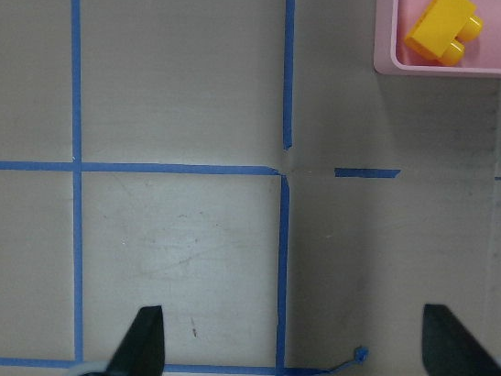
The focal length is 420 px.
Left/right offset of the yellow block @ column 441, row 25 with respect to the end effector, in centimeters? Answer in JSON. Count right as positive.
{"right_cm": 17.2}

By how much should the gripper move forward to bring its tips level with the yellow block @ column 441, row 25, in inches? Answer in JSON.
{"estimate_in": 11.5}

